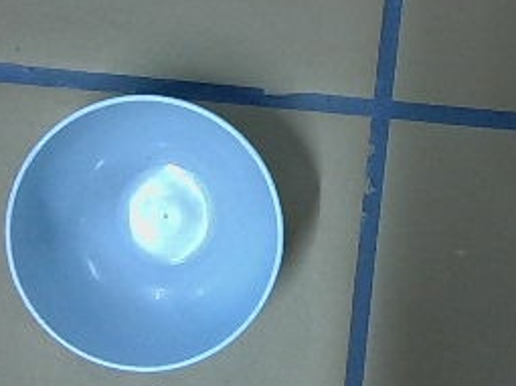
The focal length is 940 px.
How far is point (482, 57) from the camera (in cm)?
50.8
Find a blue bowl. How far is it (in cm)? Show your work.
Pixel: (146, 217)
Edges: (7, 233), (282, 233)
Size in pixels = 282 - 7 = 275 px
Actual size ≈ 13.6 cm
Distance from the camera = focal length · actual size / size in pixels = 940 · 13.6 / 275 = 46.5 cm
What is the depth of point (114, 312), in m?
0.494
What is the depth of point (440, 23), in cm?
50.8
